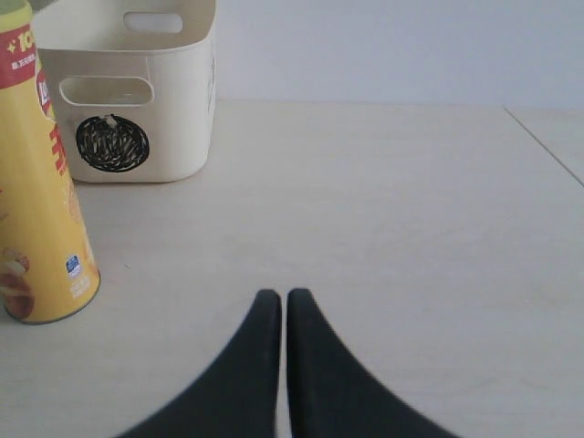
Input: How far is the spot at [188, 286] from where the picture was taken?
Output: 361 mm
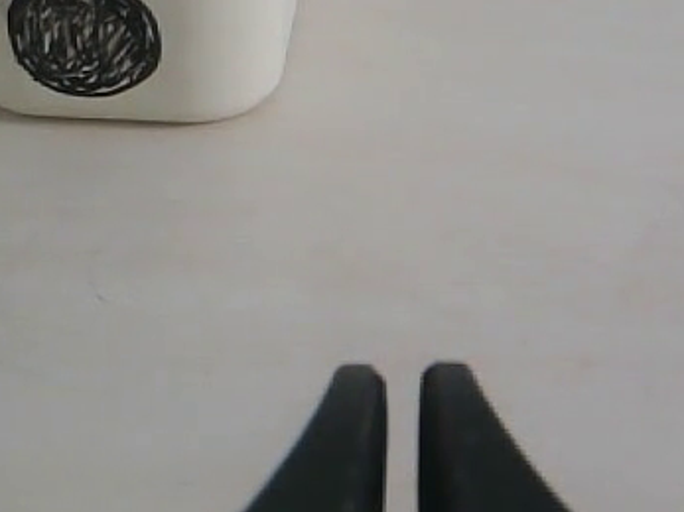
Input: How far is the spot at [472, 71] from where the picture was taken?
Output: 534 mm
